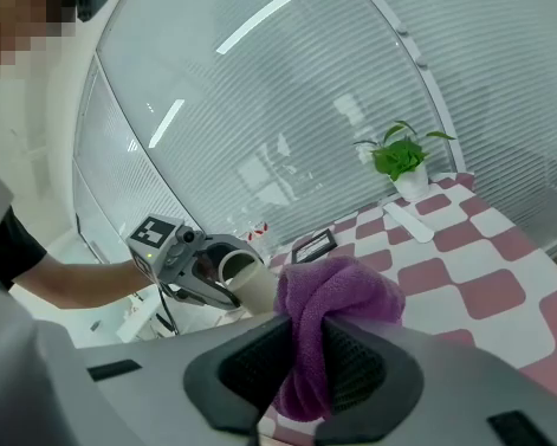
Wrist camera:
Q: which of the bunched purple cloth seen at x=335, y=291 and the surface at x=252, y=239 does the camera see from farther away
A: the surface at x=252, y=239
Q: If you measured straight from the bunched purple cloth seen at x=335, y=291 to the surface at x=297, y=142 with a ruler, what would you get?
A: 22.4 inches
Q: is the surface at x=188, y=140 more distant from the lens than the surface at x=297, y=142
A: yes
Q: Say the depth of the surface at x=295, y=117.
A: 20.9 inches
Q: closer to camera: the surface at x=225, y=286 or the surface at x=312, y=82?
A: the surface at x=225, y=286
